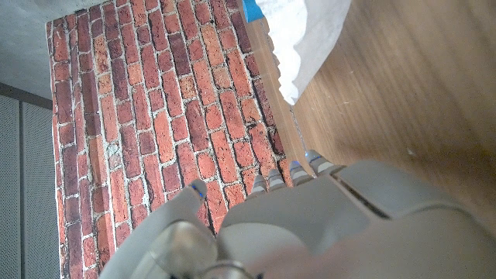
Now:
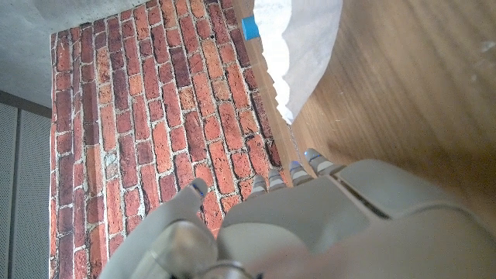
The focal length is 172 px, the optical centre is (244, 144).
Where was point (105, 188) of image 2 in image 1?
[109, 178]
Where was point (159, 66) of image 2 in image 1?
[158, 53]
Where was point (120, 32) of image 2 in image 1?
[117, 19]
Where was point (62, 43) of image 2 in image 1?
[58, 31]
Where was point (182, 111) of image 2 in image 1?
[183, 101]
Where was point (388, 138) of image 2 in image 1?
[403, 118]
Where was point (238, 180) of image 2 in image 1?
[241, 169]
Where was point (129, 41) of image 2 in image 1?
[126, 28]
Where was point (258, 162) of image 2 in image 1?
[260, 151]
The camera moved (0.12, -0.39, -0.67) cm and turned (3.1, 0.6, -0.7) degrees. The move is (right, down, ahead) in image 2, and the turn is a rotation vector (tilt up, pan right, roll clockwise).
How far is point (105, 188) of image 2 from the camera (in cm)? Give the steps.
Match in image 1: (109, 178)
Lens distortion: small
With the camera's turn undone = (109, 178) rotated by (-3.1, -0.6, 0.7) degrees = (104, 186)
Disparity in y = 186 - 188 = -2 px, too small to triangulate
Depth ≈ 65.4 cm
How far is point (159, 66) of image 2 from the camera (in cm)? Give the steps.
Match in image 1: (158, 53)
Lens distortion: small, but non-square pixels can throw off triangulation
Depth ≈ 75.9 cm
